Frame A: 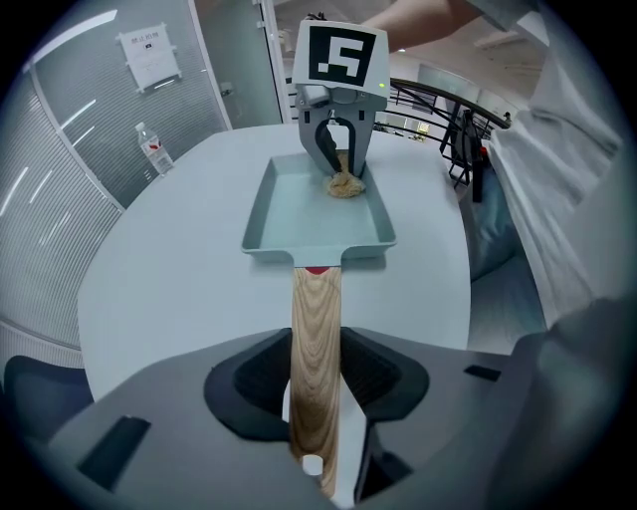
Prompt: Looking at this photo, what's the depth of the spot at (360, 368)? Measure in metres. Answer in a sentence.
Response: The camera is separated from the spot at (360, 368) by 0.069 m.

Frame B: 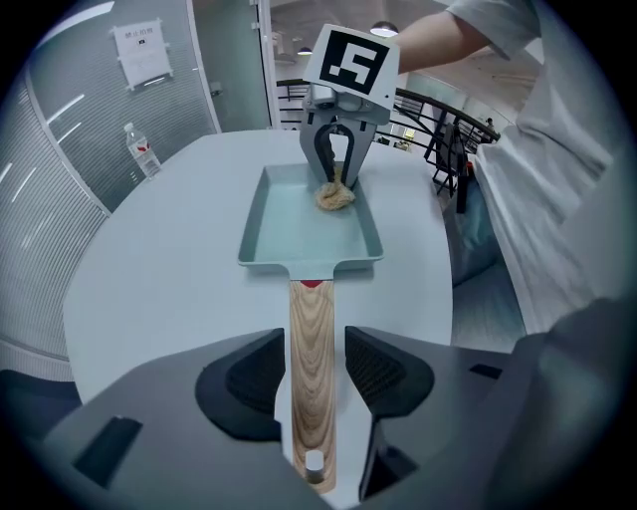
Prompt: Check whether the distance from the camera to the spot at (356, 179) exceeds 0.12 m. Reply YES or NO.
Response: YES.

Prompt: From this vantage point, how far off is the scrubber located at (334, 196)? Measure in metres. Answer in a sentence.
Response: The scrubber located at (334, 196) appears at a camera distance of 0.200 m.

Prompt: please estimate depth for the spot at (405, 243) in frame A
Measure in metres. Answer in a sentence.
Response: The camera sees the spot at (405, 243) in frame A at a depth of 0.174 m.

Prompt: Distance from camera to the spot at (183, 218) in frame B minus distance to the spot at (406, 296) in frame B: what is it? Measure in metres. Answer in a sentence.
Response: The depth gap between the spot at (406, 296) in frame B and the farther spot at (183, 218) in frame B is 0.065 m.

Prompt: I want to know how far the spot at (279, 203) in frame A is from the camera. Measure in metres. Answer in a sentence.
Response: From the lens, the spot at (279, 203) in frame A is about 0.214 m away.

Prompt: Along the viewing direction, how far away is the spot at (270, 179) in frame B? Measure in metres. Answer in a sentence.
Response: The range from the camera to the spot at (270, 179) in frame B is 0.248 m.

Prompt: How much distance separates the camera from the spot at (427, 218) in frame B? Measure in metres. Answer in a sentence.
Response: The spot at (427, 218) in frame B appears at a camera distance of 0.230 m.

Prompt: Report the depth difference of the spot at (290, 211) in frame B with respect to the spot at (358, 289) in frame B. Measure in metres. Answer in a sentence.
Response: The depth of the spot at (290, 211) in frame B minus the depth of the spot at (358, 289) in frame B comes out to 0.054 m.

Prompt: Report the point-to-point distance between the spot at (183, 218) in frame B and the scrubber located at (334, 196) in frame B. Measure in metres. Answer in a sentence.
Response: A string stretched from the spot at (183, 218) in frame B to the scrubber located at (334, 196) in frame B would measure 0.281 m.

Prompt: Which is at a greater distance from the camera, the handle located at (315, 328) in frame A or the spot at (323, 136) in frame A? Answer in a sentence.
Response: Measured from the camera, the farther of the handle located at (315, 328) in frame A and the spot at (323, 136) in frame A is the spot at (323, 136) in frame A.

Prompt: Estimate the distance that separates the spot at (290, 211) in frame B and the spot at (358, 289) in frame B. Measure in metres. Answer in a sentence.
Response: The spot at (290, 211) in frame B and the spot at (358, 289) in frame B sit about 0.149 m from each other.

